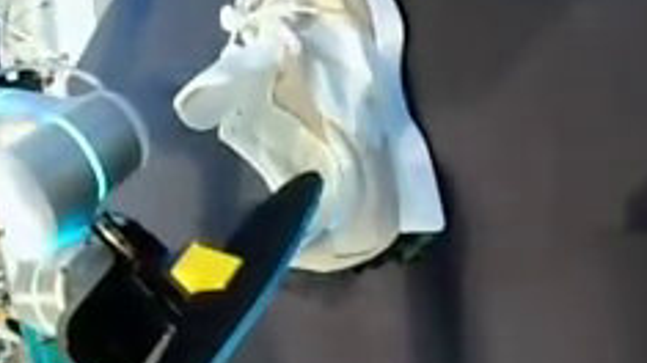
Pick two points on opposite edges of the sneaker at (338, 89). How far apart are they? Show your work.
Real size ≈ 14.9 cm
Edges: (245, 163), (403, 39)
Size in pixels = sqrt((403 - 245)^2 + (163 - 39)^2) = 201 px
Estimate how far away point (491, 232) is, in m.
0.386
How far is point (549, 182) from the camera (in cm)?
34.1
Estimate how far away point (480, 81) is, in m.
0.370
